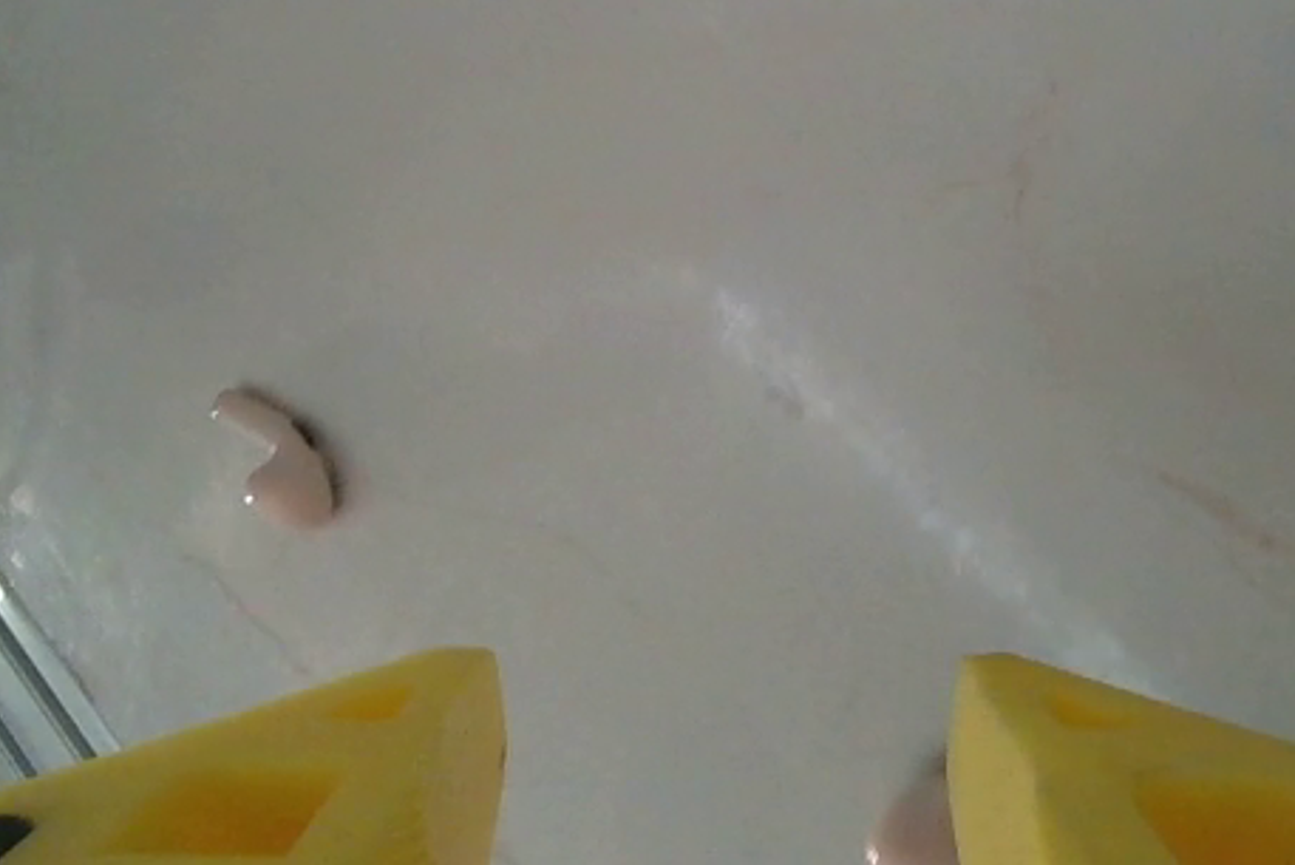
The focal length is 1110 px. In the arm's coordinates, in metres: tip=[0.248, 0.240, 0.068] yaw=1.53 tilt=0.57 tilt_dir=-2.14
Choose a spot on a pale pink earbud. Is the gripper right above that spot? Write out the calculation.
Pale pink earbud: pixel (293, 486)
Spot straight below the gripper: (930, 503)
Error right in the picture ≈ -0.113 m
Error up in the picture ≈ -0.018 m
Picture right, in the arm's axes = (cos(yaw), sin(yaw)) = (cos(1.53), sin(1.53)) = (0.041, 0.999)
Picture up, in the arm's axes = (-sin(yaw), cos(yaw)) = (-0.999, 0.041)
Move = error right * picture right + error up * picture up = -0.113 * (0.041, 0.999) + (-0.018) * (-0.999, 0.041) = (0.013, -0.114) m
New position = tip + move = (0.248, 0.240) + (0.013, -0.114) = (0.261, 0.126) m
Length of the move = sqrt(0.013^2 + (-0.114)^2) = 0.115 m
Lined up (within 0.02 m)? 0.115 >= 0.02, so no
